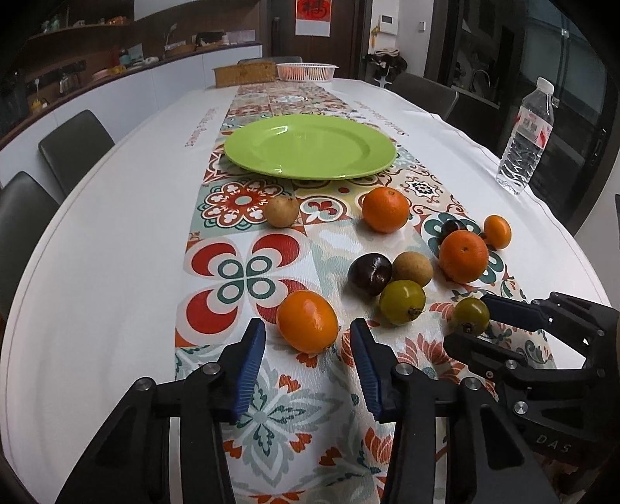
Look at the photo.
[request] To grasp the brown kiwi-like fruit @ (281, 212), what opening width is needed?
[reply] approx. 2.8cm
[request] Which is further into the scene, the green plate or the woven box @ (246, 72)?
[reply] the woven box
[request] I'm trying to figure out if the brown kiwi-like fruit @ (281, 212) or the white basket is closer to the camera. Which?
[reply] the brown kiwi-like fruit
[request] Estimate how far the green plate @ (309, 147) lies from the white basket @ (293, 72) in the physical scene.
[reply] approx. 77.6cm
